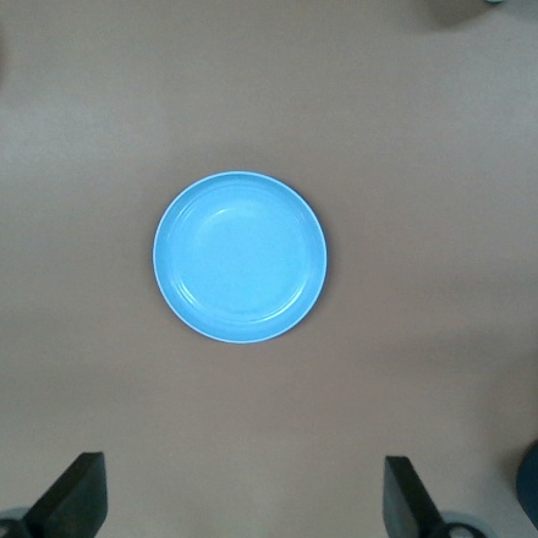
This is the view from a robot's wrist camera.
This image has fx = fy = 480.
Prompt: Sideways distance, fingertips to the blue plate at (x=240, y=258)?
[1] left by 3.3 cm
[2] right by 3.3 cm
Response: [1] left by 3.3 cm

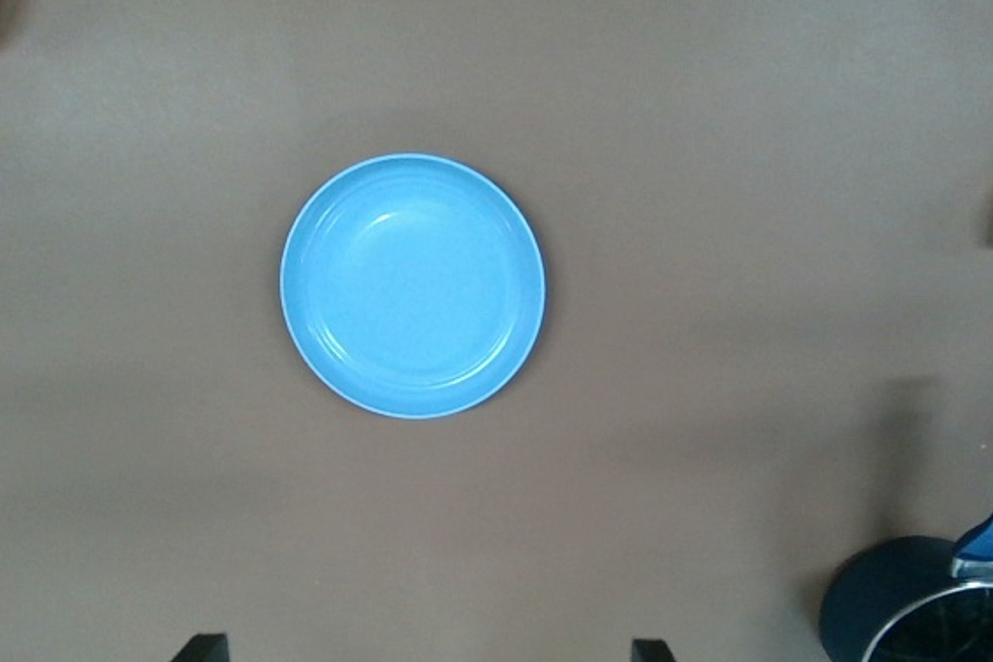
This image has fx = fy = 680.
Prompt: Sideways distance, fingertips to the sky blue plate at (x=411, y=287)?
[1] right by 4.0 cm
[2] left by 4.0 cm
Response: [2] left by 4.0 cm

